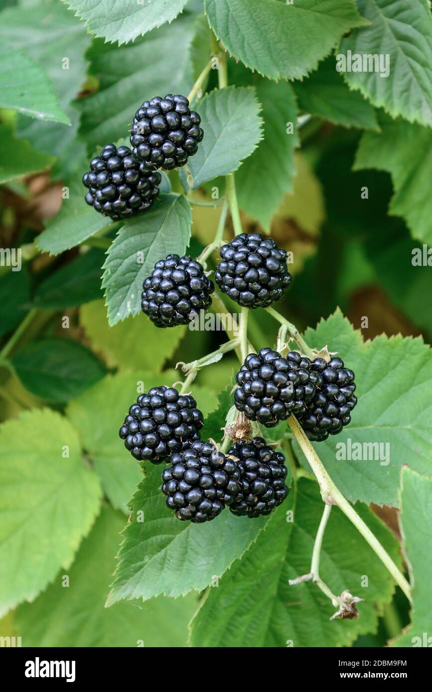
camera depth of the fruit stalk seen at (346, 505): 23.9 centimeters
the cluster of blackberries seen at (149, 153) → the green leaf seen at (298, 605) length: 14.0 centimeters
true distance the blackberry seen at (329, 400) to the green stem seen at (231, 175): 7.4 centimeters
